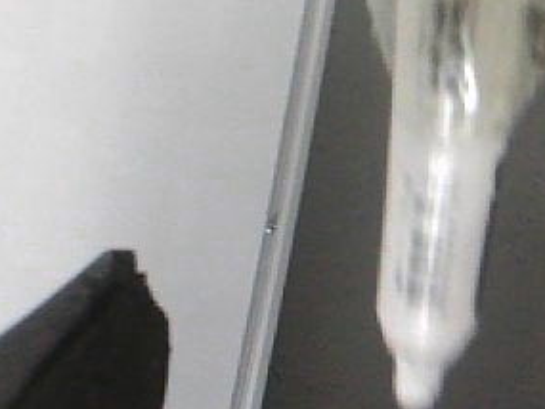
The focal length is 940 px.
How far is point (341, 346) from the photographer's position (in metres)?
1.095

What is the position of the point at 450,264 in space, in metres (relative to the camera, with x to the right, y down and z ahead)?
(0.020, 0.007, 0.104)

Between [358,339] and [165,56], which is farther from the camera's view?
[358,339]

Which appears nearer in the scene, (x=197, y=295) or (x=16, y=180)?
(x=16, y=180)

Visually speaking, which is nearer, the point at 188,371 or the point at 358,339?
the point at 188,371

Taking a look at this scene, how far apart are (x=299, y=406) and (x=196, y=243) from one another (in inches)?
29.23

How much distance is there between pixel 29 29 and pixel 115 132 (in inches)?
2.02

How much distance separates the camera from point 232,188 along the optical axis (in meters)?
0.404

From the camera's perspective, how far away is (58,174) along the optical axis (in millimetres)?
381

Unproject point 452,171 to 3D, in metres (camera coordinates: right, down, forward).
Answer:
(0.018, -0.003, 0.095)

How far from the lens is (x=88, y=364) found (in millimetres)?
100

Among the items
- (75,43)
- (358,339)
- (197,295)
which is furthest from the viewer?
(358,339)

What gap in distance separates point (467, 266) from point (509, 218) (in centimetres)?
97.6

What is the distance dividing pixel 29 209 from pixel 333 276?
2.429 feet

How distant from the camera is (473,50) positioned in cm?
8.9

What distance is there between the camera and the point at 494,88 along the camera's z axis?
9.0 cm

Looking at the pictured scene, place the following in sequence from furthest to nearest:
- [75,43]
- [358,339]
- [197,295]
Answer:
[358,339] > [197,295] > [75,43]

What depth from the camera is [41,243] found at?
1.262 ft

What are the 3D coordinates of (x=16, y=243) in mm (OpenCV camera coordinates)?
(-99, 14, 382)

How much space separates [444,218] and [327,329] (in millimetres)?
1010

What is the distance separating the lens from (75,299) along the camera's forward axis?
105 mm

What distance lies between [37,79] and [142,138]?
0.046 meters

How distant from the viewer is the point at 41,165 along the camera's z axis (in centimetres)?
37.8
